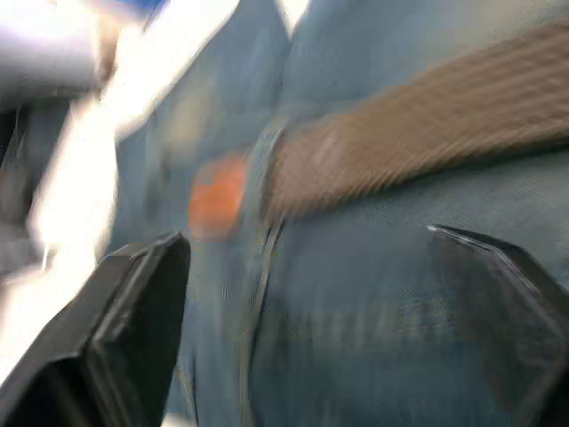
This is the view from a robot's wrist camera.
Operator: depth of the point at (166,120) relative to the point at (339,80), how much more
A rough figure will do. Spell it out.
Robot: Fourteen centimetres.
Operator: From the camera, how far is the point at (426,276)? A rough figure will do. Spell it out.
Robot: Eleven centimetres.
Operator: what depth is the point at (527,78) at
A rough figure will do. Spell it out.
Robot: Ten centimetres.
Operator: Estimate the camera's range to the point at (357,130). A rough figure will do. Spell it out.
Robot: Fourteen centimetres.
